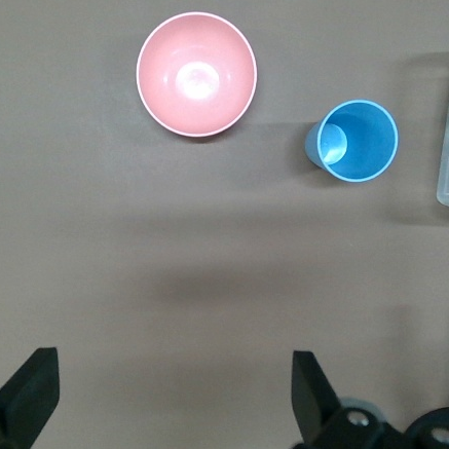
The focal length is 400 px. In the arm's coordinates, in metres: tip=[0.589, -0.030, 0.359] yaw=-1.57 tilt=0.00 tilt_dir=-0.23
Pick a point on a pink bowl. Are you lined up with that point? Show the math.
Pink bowl: at (196, 68)
Spot straight below the gripper: (194, 228)
Gap right in the image: about 0.008 m
Gap up in the image: about 0.200 m
Image right, in the arm's axes = (cos(yaw), sin(yaw)) = (cos(-1.57), sin(-1.57)) = (0.001, -1.000)
Image up, in the arm's axes = (-sin(yaw), cos(yaw)) = (1.000, 0.001)
Move = gap right * image right + gap up * image up = 0.008 * (0.001, -1.000) + 0.200 * (1.000, 0.001) = (0.200, -0.008) m
Target = tip + move = (0.589, -0.030) + (0.200, -0.008) = (0.789, -0.038) m
Length of the move = sqrt(0.200^2 + (-0.008)^2) = 0.200 m
Lined up (within 0.02 m)? 0.200 >= 0.02, so no
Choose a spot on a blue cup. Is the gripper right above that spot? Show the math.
Blue cup: at (353, 143)
Spot straight below the gripper: (194, 228)
Gap right in the image: about 0.199 m
Gap up in the image: about 0.106 m
Image right, in the arm's axes = (cos(yaw), sin(yaw)) = (cos(-1.57), sin(-1.57)) = (0.001, -1.000)
Image up, in the arm's axes = (-sin(yaw), cos(yaw)) = (1.000, 0.001)
Move = gap right * image right + gap up * image up = 0.199 * (0.001, -1.000) + 0.106 * (1.000, 0.001) = (0.106, -0.199) m
Target = tip + move = (0.589, -0.030) + (0.106, -0.199) = (0.695, -0.229) m
Length of the move = sqrt(0.106^2 + (-0.199)^2) = 0.225 m
Lined up (within 0.02 m)? 0.225 >= 0.02, so no
